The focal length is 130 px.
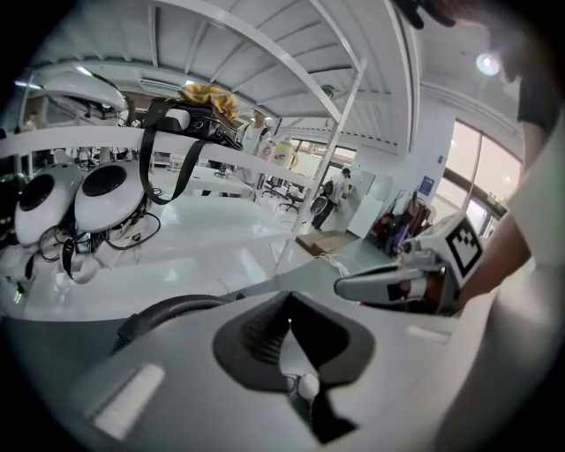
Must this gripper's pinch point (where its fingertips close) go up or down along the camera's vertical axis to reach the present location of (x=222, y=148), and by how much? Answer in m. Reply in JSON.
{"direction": "up", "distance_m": 0.294}

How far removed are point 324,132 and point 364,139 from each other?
1.44 meters

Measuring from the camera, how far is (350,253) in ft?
6.71

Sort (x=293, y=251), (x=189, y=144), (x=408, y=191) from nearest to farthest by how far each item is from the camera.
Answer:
(x=189, y=144) → (x=293, y=251) → (x=408, y=191)

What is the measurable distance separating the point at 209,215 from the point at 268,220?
0.40 m

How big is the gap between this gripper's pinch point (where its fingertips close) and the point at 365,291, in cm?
8.3

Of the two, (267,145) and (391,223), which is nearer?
(267,145)

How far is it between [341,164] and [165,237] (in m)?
4.55

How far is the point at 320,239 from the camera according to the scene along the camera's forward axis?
2.32 m

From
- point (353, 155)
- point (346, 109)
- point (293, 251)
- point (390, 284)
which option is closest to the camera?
point (390, 284)

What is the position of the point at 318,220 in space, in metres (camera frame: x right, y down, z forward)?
(0.848, -0.150, 3.404)

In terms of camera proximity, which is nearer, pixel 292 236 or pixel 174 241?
pixel 174 241

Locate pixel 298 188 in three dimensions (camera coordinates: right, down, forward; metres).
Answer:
(0.405, -1.158, 3.998)

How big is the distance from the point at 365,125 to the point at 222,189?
12.309 feet

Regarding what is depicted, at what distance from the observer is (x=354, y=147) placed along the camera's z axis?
3.48m

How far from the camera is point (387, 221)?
2.73 meters

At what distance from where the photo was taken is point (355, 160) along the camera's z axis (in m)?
3.38

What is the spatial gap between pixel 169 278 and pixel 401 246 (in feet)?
12.71

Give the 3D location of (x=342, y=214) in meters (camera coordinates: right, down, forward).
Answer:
(1.518, -0.298, 3.421)

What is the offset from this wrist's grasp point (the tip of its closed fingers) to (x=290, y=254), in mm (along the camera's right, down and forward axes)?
(65, 350, 1729)

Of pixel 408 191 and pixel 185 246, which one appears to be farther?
pixel 408 191

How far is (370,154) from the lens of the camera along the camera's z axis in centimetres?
314.2

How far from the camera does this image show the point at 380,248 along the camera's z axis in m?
2.79

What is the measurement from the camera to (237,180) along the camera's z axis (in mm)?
1364

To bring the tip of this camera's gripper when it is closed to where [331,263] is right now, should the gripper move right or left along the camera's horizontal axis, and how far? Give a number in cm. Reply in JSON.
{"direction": "right", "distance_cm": 50.2}

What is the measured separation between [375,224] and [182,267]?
12.100 ft

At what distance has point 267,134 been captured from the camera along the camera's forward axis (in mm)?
1136
